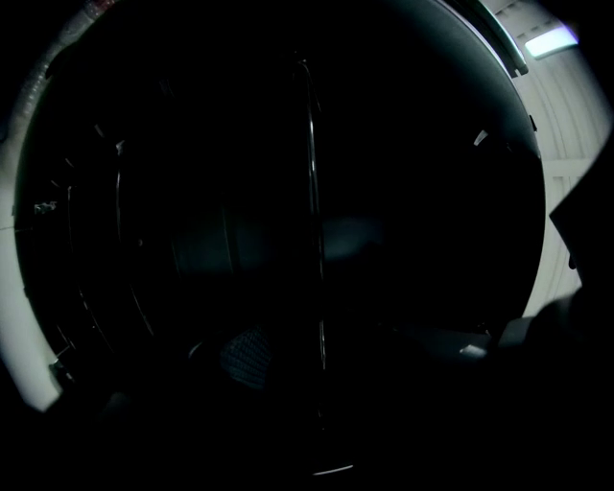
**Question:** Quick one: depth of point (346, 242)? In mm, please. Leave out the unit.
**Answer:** 335

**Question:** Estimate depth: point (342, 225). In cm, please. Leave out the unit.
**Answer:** 33

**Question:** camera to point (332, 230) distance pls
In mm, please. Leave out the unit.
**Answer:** 324

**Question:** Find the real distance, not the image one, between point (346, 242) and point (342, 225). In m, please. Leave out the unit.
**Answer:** 0.04

